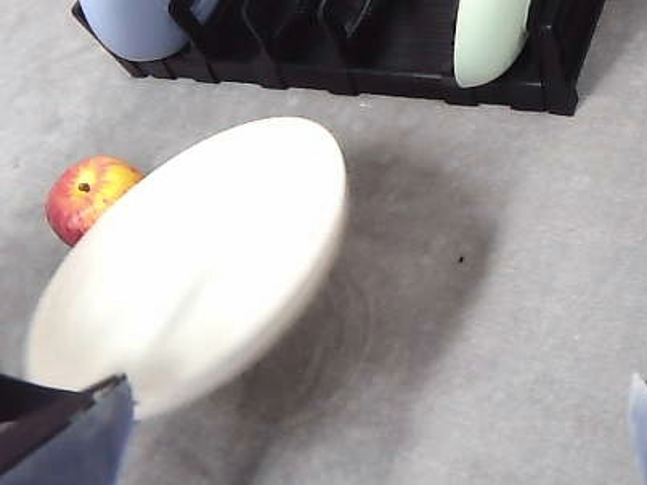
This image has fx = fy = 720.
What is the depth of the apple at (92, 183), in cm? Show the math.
Actual span ≈ 6.4 cm
Endpoints: (51, 225), (118, 159)
Span in pixels = √((118 - 51)² + (225 - 159)²) = 94 px
Distance from the camera = focal length × actual span / span in pixels = 720 × 6.4 / 94 = 49.0 cm
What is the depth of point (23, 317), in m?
0.549
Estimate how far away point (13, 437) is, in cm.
9.9
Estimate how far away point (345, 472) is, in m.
0.404
